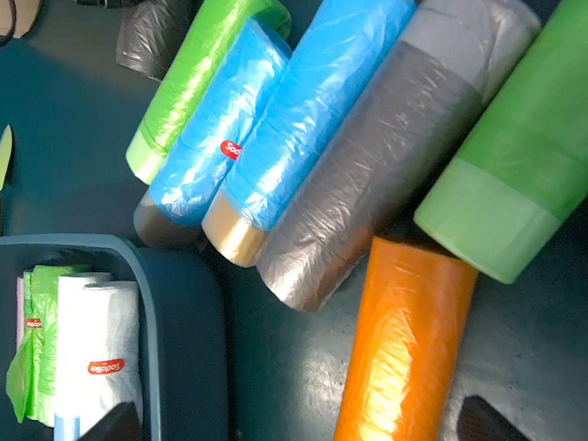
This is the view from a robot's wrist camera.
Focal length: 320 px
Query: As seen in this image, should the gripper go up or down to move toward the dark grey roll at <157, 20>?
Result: Up.
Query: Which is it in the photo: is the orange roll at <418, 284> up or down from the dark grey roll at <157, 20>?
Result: Down.
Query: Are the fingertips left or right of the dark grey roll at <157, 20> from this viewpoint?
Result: Right.
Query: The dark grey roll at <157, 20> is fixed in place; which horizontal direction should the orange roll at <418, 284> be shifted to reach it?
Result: Left.
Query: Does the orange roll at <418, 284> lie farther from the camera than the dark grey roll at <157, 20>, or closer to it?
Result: Closer.
